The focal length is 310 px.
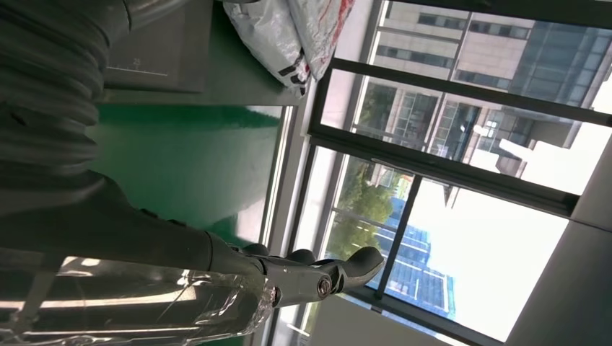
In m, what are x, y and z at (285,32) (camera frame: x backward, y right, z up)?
(-0.468, -0.031, 0.219)

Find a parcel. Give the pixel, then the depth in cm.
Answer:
[296,32], 49.4 cm

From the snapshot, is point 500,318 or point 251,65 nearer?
point 251,65

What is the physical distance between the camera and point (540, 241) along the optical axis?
87.31 inches

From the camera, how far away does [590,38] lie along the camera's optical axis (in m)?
1.913

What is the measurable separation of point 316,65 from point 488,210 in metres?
2.219

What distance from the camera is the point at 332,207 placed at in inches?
106.00

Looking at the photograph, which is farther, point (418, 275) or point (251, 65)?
point (418, 275)

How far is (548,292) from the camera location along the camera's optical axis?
2.211m

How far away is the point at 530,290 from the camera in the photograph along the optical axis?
7.525 ft

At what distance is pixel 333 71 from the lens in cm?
247.9

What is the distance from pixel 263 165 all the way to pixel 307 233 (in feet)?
6.825

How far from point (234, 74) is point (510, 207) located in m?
2.408

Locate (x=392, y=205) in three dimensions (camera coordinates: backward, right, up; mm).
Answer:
(-2510, 705, -234)

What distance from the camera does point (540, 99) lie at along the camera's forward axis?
2.057 metres

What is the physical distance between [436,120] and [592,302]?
1.647m

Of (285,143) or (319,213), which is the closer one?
(285,143)

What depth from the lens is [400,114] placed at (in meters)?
2.370
